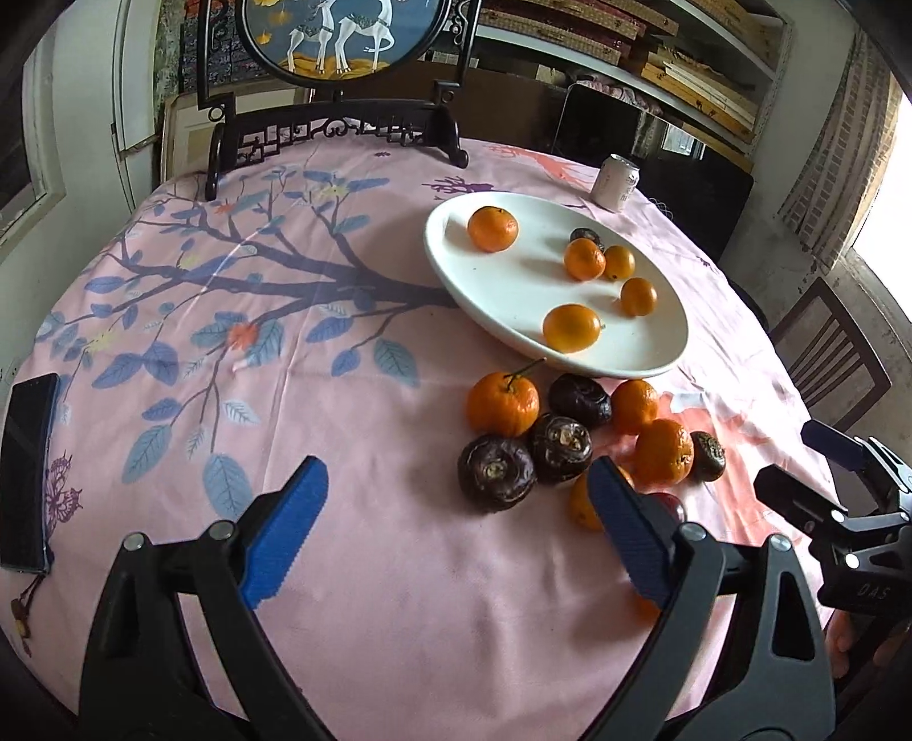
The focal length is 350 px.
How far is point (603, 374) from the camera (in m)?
0.206
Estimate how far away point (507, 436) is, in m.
0.186
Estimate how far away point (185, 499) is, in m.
0.135
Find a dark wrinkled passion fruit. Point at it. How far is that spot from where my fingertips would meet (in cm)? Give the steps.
Where the fingertips would meet: pixel (455, 453), depth ≈ 13.1 cm
Dark wrinkled passion fruit: pixel (495, 467), depth ≈ 17.2 cm
Forward = object depth − fingertip depth = 17.2 − 13.1 = 4.1 cm
Right of the fingertips ≈ 2.0 cm
Down from the fingertips ≈ 1.9 cm
Total distance = √(forward² + right² + down²) = √(4.1² + 2.0² + 1.9²) = 4.9 cm
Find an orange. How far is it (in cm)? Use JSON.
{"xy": [492, 227], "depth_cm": 29.3}
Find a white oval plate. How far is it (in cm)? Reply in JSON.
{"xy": [508, 289], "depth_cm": 28.8}
